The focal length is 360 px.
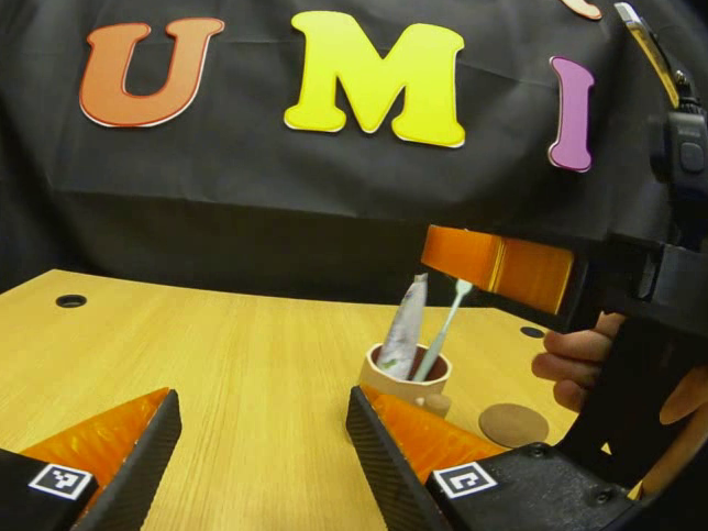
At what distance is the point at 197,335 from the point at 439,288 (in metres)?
0.472

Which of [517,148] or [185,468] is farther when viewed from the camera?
[517,148]

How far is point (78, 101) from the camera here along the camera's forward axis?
1.420ft

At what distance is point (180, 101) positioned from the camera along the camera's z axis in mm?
493

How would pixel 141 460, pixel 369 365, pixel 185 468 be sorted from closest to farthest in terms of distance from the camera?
1. pixel 141 460
2. pixel 185 468
3. pixel 369 365

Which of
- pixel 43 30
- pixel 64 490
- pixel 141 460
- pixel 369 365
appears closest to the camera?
pixel 64 490

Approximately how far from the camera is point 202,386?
292mm

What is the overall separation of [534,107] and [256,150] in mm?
573

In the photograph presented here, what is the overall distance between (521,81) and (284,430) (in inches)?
30.83

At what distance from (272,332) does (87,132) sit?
1.707ft

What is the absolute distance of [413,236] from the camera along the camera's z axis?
0.635 m

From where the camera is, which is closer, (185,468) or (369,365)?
(185,468)

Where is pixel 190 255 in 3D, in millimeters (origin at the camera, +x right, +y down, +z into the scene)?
(-283, -19, 566)

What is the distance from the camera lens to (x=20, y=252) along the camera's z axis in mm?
474

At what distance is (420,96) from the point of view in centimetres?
57.0

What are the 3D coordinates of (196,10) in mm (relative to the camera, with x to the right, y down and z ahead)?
(-263, -567, 458)

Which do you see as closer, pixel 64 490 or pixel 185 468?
pixel 64 490

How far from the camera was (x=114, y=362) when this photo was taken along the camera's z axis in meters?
0.284

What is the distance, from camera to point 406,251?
64.2cm

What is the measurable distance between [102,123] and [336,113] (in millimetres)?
425

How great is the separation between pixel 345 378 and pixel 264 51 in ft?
2.009

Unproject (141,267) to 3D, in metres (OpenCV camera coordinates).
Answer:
(-0.381, 0.007, 0.552)

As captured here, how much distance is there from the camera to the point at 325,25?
51.3 centimetres
